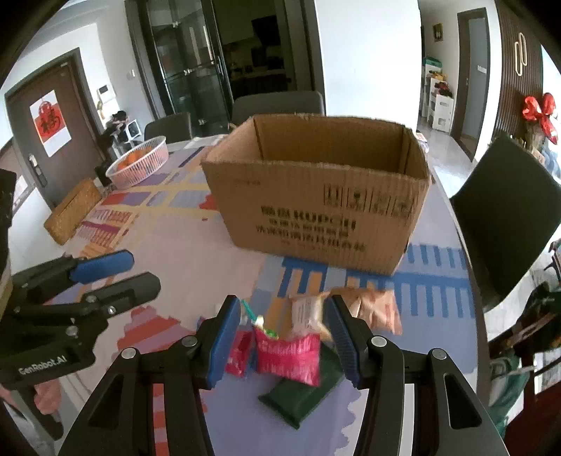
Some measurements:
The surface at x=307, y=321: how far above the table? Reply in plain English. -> It's 1.1 inches up.
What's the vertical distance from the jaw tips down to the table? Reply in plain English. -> I'd estimate 4.7 inches.
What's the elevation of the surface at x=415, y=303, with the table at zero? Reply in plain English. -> Its height is 0.0 inches.
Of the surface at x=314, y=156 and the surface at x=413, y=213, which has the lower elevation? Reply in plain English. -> The surface at x=314, y=156 is lower.
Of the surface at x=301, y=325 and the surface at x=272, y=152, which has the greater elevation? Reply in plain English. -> It's the surface at x=272, y=152.
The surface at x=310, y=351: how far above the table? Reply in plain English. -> It's 1.8 inches up.
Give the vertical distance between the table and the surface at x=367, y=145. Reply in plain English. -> It's 4.4 inches up.
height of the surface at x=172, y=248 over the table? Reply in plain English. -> It's 0.0 inches up.
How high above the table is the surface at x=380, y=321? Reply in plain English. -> Its height is 1.3 inches.
